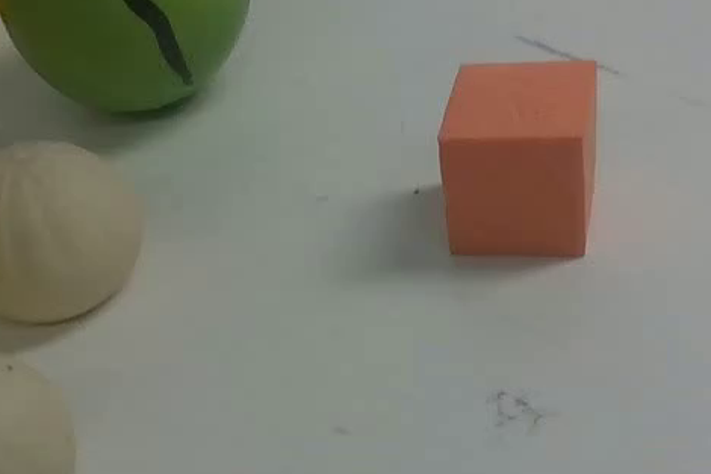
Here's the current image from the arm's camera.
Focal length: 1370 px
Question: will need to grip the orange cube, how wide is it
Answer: About 1.4 inches

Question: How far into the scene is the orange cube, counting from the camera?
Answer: About 12.7 inches

